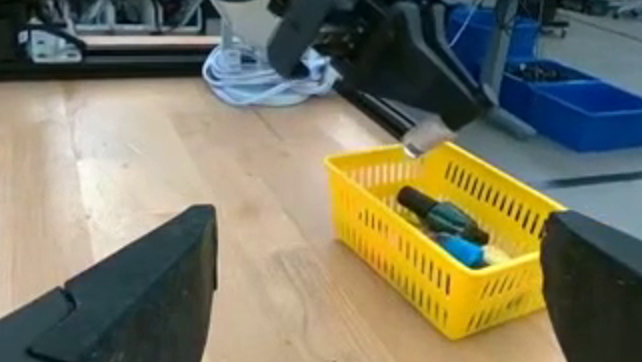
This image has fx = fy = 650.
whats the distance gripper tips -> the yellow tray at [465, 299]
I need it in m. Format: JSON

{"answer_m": 0.257}

